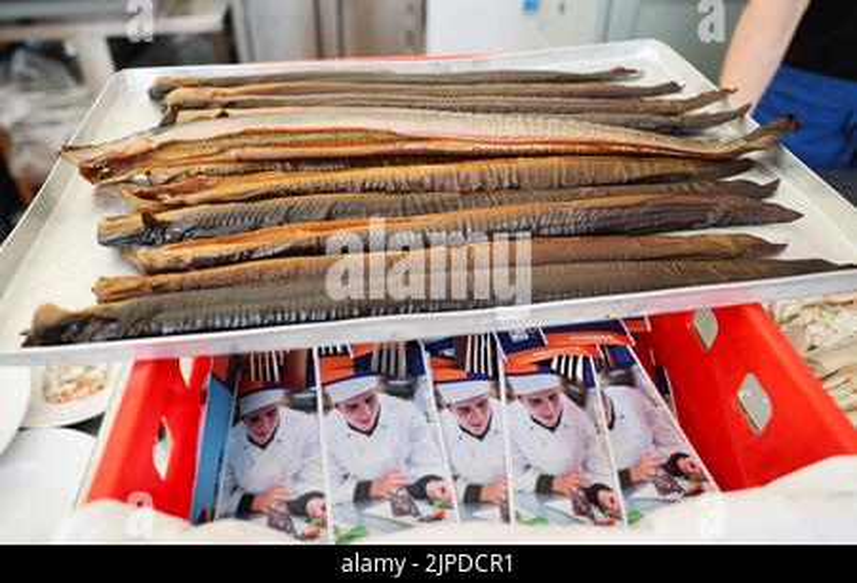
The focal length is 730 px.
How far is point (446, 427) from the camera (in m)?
0.590
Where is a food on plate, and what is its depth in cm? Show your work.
Location: (71, 381)
Edge pixels: (42, 387), (105, 378)
Span in the image = √((105 − 42)² + (387 − 378)²) = 64 px
True span ≈ 5.8 cm
Distance = focal length × true span ÷ span in the image = 730 × 5.8 ÷ 64 = 66.2 cm
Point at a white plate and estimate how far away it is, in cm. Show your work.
Location: (69, 408)
Edge pixels: (27, 414), (122, 378)
Span in the image = √((122 − 27)² + (414 − 378)²) = 102 px
True span ≈ 8.9 cm
Distance = focal length × true span ÷ span in the image = 730 × 8.9 ÷ 102 = 63.7 cm
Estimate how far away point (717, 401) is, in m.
0.613
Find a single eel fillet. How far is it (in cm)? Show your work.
Location: (362, 305)
Edge pixels: (25, 334), (837, 265)
Span in the image = √((837 − 25)² + (334 − 265)²) = 815 px
True span ≈ 57.4 cm
Distance = focal length × true span ÷ span in the image = 730 × 57.4 ÷ 815 = 51.4 cm
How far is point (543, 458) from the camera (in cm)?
57.6
